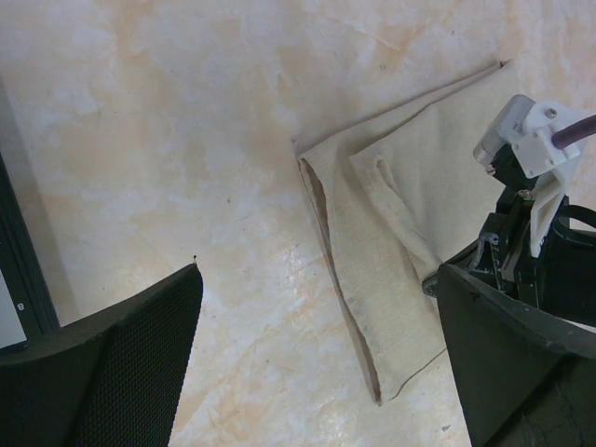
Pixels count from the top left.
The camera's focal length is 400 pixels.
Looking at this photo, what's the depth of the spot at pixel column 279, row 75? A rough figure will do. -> 28 cm.
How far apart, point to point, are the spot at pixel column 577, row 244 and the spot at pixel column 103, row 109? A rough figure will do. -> 29 cm.
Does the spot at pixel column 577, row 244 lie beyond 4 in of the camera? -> Yes.
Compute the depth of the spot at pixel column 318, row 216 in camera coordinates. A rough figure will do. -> 31 cm.
